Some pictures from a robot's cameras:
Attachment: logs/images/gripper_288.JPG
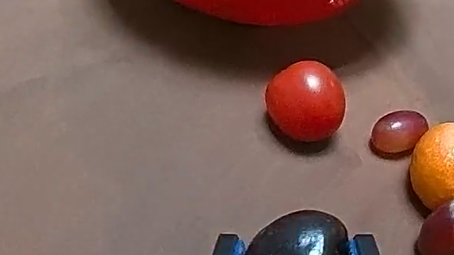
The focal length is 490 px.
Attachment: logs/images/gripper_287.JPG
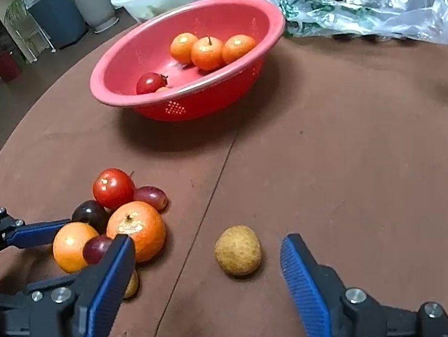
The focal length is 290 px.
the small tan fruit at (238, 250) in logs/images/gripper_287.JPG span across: 2.5 centimetres
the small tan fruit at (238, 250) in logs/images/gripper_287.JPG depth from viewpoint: 14.1 centimetres
